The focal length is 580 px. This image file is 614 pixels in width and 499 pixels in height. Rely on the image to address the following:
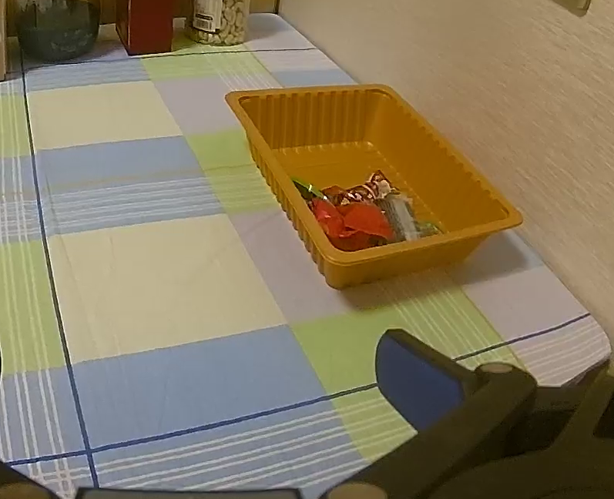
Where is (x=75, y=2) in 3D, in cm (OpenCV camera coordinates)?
(-31.3, -34.3, 70.1)

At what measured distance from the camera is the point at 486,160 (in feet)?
2.125

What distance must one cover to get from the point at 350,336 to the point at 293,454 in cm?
12.2

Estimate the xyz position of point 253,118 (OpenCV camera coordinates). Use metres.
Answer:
(-0.057, -0.144, 0.625)

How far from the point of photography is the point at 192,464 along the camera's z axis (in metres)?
0.365

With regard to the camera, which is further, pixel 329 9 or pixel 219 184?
pixel 329 9

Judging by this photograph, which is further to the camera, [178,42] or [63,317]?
[178,42]

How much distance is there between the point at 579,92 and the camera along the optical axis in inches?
20.08

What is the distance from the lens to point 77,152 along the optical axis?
0.596m

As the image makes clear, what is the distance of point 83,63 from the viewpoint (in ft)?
2.459

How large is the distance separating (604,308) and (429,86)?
0.350m

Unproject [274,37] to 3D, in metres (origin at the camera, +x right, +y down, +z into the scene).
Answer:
(-0.046, -0.351, 0.916)

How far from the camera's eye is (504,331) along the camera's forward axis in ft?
1.667

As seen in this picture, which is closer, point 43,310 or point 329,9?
point 43,310

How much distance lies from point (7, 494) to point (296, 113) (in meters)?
0.617

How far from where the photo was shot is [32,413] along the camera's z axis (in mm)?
361

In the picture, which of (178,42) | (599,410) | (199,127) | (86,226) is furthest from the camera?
(178,42)

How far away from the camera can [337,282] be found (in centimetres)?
49.9

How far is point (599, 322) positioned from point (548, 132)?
19.9 centimetres

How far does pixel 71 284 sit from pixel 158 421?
152 mm

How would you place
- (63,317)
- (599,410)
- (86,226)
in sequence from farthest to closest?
(86,226)
(63,317)
(599,410)

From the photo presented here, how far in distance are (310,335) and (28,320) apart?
228 millimetres

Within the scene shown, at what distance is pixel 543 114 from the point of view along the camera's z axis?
557 mm
